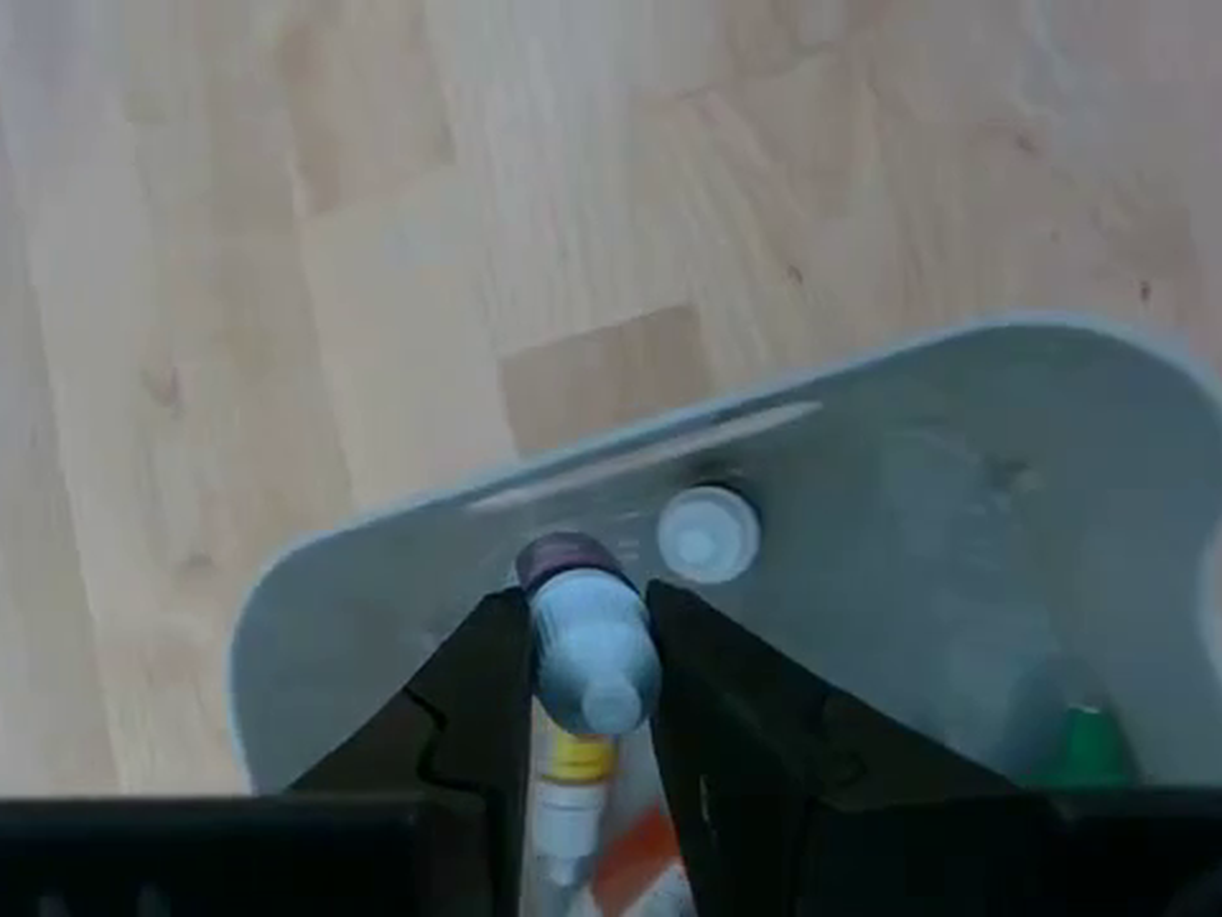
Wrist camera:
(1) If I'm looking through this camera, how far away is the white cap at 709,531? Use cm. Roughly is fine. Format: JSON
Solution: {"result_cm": 15}
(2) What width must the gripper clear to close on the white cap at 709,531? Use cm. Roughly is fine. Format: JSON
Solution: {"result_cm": 2}
